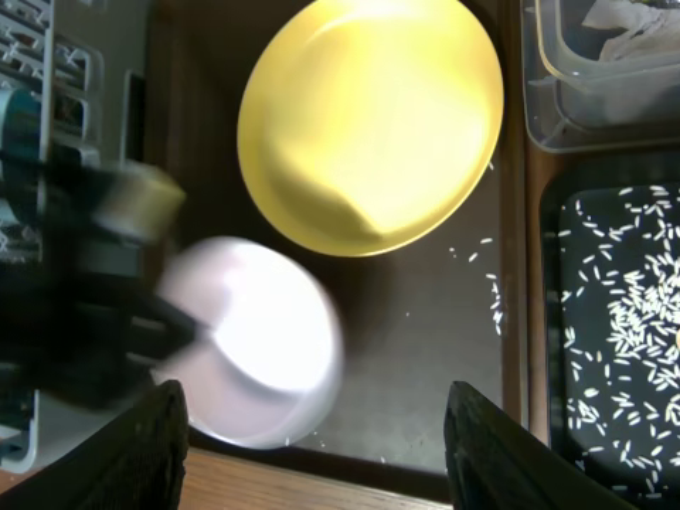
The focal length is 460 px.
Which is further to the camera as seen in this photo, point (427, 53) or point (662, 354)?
point (427, 53)

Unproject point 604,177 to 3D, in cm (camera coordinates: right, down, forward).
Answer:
(14.8, -4.4, 26.7)

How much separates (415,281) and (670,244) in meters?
0.138

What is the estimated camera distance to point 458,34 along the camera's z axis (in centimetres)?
29.3

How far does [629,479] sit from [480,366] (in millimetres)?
93

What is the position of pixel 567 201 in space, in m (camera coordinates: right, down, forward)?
(0.131, -0.031, 0.273)

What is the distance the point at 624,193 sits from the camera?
26.3cm

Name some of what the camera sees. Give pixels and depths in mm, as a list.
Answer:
- shallow black rectangular tray [598, 213]: 267 mm

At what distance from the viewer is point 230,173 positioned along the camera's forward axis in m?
0.368

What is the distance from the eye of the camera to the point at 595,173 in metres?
0.268

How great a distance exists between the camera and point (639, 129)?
26.0 cm

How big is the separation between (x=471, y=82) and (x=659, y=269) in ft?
0.496

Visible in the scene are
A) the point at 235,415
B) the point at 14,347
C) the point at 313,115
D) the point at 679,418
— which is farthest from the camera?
the point at 313,115

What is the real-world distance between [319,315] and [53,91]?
0.842ft

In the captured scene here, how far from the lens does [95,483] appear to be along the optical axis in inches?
2.58

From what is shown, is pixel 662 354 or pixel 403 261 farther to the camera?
pixel 403 261

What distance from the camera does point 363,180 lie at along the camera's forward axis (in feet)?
1.058

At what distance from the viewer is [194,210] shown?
381mm
